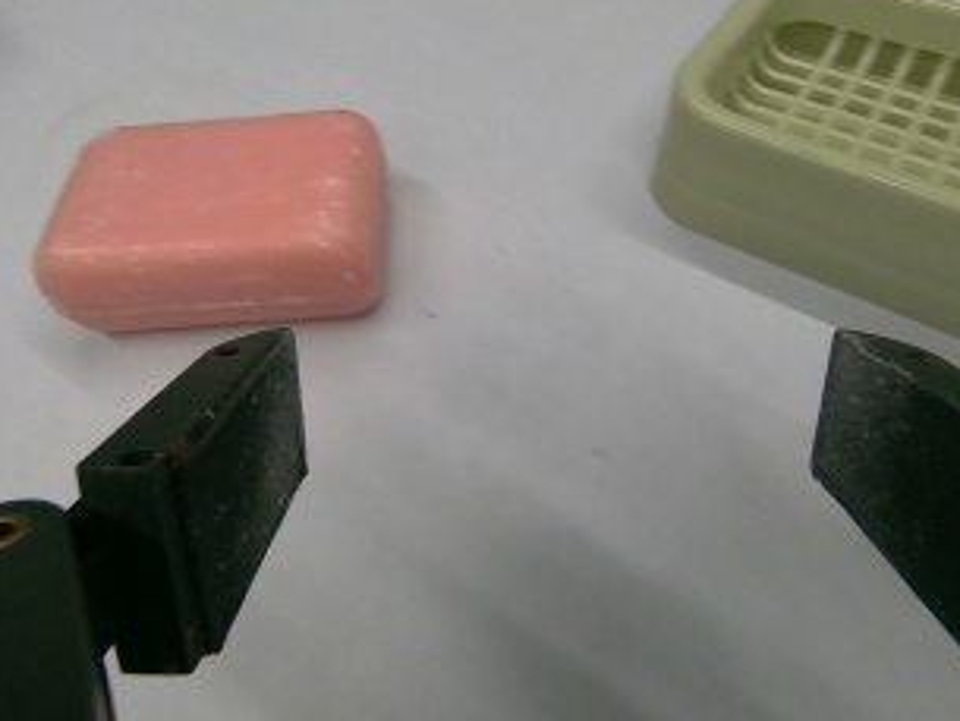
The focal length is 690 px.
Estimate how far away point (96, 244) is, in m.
0.152
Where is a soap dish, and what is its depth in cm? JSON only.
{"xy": [917, 133], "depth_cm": 17.7}
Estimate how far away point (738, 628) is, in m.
0.125
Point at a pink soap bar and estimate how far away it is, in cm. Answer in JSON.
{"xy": [218, 218], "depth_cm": 15.4}
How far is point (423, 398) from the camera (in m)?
0.157
